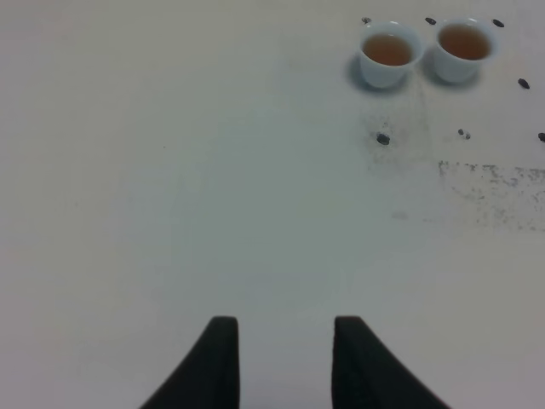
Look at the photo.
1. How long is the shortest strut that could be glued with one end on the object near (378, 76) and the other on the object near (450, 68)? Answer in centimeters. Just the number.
1.9
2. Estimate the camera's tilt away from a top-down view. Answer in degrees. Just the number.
31
